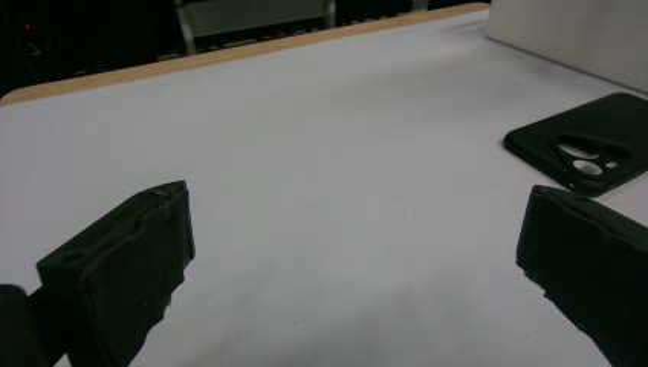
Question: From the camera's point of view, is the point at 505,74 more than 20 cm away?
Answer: Yes

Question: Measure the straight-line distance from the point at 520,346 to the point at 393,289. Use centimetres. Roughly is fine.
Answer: 6 cm

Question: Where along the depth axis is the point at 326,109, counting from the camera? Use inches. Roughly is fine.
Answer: 12 in

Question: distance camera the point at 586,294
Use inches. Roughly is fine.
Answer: 3 in

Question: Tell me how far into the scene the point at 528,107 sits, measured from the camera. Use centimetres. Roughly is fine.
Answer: 31 cm

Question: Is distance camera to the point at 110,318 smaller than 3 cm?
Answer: No

